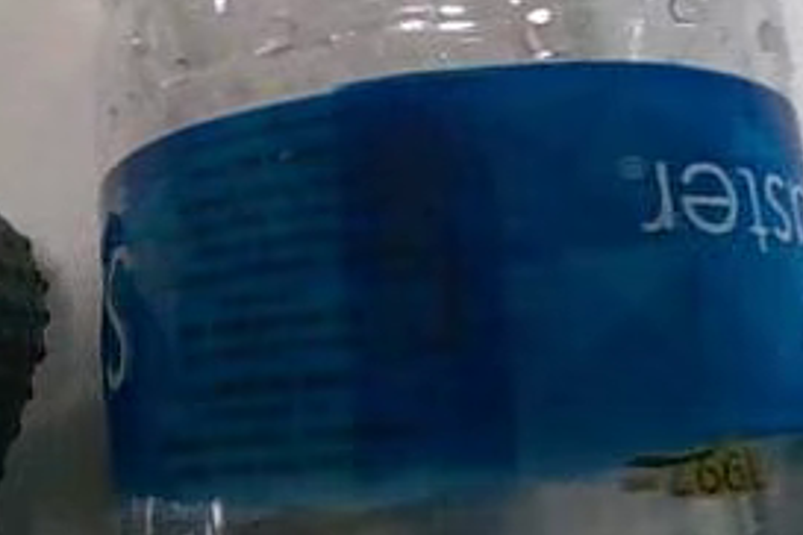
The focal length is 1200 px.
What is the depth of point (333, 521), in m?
0.074
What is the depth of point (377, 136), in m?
0.077
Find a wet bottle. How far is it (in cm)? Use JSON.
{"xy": [457, 224], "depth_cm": 7.5}
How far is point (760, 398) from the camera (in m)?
0.075
